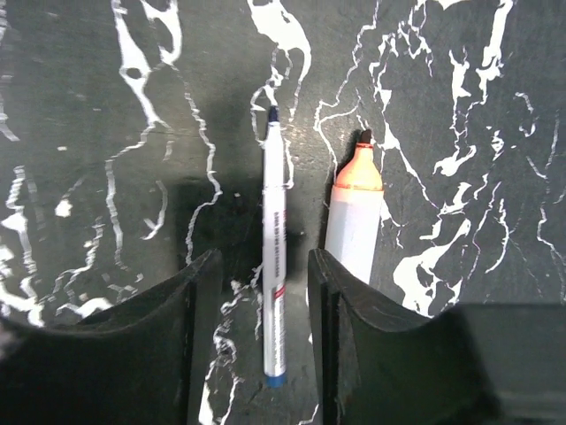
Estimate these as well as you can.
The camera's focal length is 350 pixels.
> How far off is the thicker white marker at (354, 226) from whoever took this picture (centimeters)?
15.6
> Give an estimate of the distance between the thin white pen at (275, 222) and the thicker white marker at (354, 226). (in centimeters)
3.5
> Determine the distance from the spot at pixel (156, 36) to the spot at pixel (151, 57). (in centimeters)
0.8
